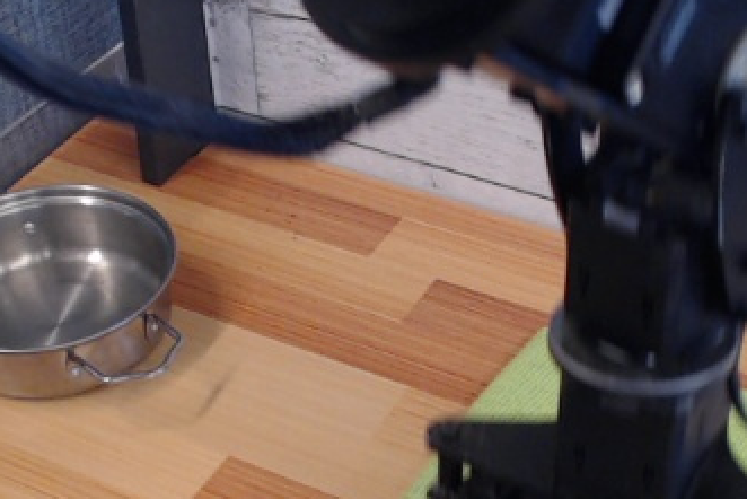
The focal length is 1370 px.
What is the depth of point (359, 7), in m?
0.19
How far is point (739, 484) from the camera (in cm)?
32.3
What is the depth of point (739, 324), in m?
0.28
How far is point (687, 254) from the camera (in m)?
0.26
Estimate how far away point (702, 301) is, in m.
0.28
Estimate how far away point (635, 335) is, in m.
0.28
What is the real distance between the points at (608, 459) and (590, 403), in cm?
1.5
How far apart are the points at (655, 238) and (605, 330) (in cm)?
2.9
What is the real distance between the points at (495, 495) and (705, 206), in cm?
9.9
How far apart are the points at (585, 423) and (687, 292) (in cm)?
4.4
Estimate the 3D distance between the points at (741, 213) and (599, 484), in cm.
8.0
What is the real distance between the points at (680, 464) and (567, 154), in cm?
7.2
